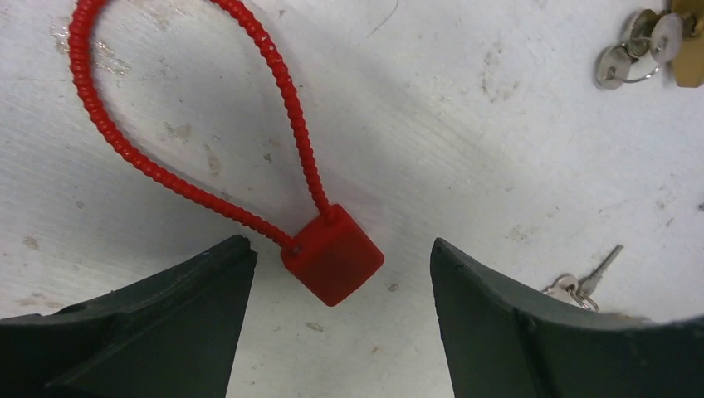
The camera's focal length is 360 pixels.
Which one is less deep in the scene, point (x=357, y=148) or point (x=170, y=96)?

Point (x=170, y=96)

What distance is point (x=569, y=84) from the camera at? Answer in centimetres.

16.5 cm

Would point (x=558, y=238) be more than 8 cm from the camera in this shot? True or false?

True

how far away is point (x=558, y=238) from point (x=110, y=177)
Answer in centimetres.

22.4 cm

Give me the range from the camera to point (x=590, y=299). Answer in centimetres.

23.8 cm

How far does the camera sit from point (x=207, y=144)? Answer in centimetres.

13.3 cm

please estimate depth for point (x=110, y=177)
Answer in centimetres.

12.9 cm

